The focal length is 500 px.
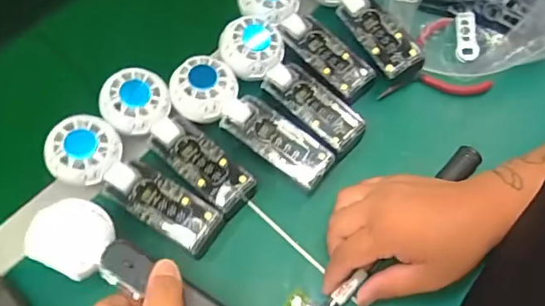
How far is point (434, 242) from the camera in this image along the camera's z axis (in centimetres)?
38.2

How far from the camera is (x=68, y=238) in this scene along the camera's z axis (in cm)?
39.2

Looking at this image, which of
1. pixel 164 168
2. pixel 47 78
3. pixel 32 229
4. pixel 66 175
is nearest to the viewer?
pixel 32 229

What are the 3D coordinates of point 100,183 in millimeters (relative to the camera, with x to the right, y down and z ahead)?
(-157, 28, 466)

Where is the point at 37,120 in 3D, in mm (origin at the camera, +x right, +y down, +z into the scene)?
(-255, -35, 556)

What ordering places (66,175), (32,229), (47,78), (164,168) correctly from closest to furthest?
(32,229), (66,175), (164,168), (47,78)

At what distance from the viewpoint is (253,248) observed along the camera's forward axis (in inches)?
18.02

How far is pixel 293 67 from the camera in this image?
0.502 m

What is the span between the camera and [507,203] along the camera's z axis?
1.259ft

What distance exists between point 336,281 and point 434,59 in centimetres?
25.9

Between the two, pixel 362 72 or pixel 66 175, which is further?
pixel 362 72

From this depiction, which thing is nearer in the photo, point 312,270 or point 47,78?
point 312,270

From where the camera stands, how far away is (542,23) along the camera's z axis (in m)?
0.518

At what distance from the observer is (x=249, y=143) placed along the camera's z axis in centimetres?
46.9

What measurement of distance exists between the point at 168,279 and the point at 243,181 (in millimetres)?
128

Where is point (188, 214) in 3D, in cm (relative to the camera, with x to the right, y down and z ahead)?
(-7.5, 5.5, 44.9)

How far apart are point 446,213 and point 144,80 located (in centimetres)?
29.6

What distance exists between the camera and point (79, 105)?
566 mm

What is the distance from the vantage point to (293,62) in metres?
0.506

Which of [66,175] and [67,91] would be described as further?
[67,91]

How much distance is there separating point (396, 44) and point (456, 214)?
19.7cm

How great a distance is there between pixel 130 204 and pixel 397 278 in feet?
0.792

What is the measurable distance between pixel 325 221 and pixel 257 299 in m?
0.095
